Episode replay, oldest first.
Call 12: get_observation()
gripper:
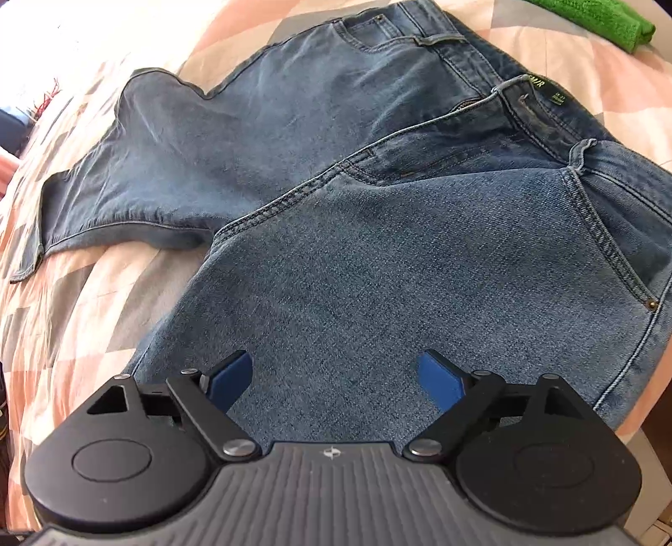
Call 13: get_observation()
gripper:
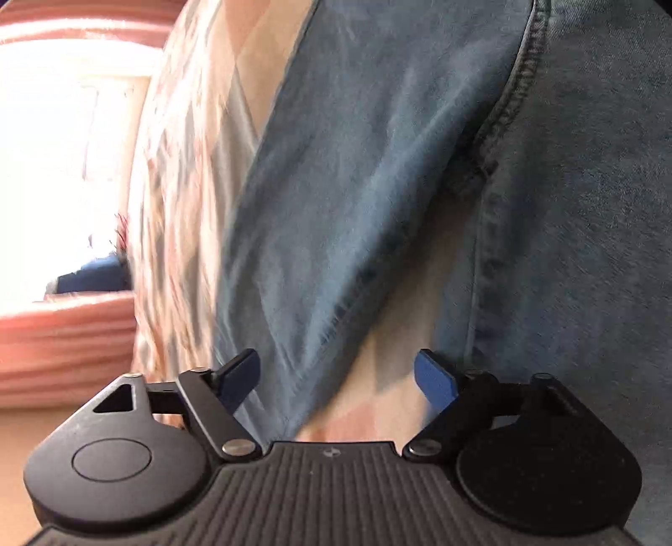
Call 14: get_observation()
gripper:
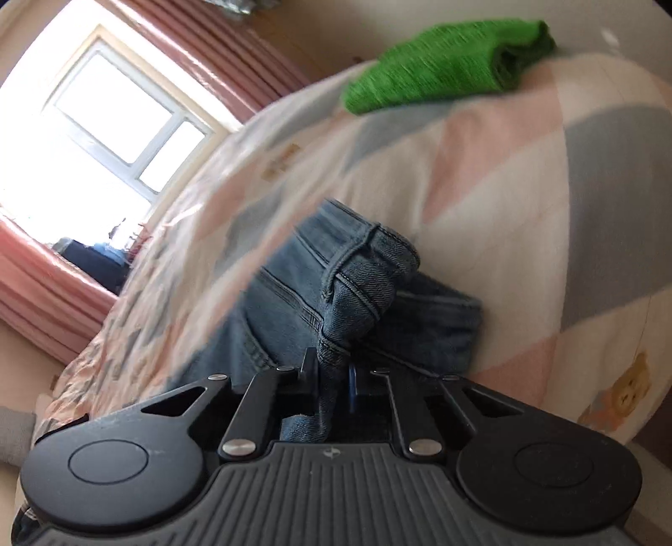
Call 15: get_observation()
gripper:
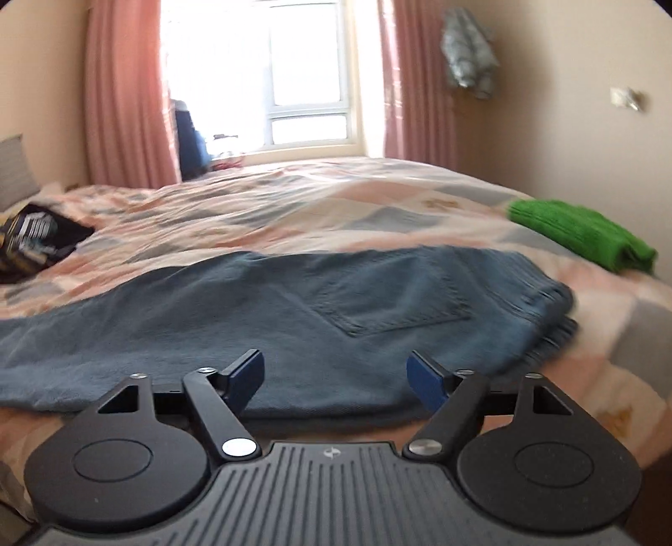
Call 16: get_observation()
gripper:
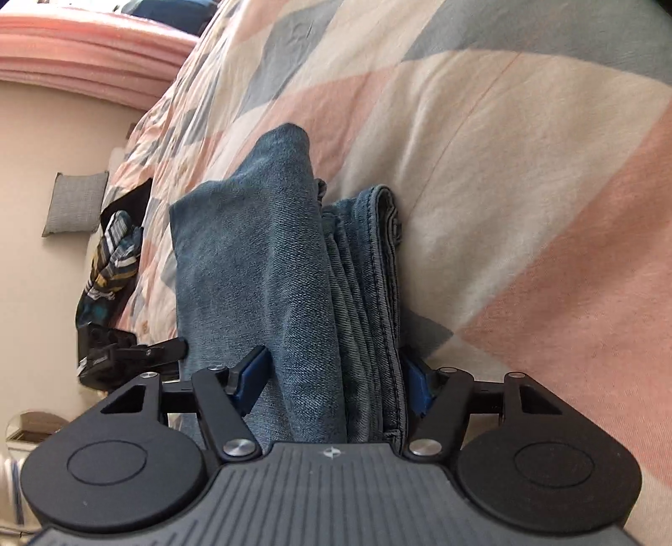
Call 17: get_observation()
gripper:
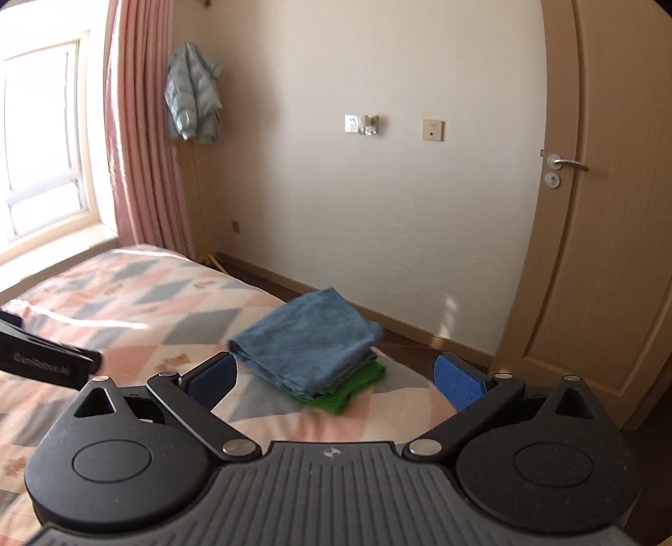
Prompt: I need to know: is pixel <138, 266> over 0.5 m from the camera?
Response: yes

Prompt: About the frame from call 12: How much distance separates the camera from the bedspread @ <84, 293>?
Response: about 0.291 m

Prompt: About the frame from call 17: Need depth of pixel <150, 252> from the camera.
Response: about 1.188 m

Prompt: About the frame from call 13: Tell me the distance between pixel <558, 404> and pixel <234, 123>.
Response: about 0.409 m

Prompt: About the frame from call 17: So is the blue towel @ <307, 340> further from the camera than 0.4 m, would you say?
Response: yes

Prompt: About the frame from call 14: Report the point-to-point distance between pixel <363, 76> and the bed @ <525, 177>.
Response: about 0.349 m

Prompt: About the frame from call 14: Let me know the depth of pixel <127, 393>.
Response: about 0.511 m

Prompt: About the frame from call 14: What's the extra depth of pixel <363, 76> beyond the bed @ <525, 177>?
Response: about 0.233 m

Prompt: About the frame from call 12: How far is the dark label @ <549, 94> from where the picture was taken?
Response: about 0.152 m

